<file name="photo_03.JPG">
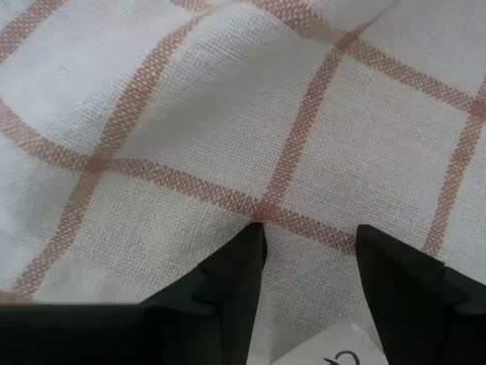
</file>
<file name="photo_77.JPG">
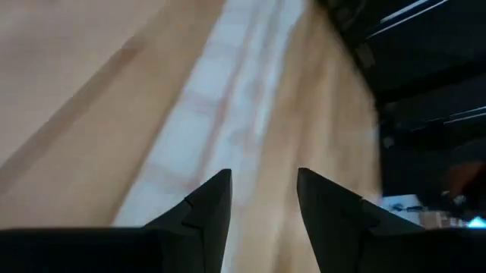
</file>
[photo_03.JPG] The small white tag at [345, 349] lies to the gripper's right.
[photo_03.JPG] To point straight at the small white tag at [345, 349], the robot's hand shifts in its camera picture down.
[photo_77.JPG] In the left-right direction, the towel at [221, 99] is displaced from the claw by 0.04 m left.
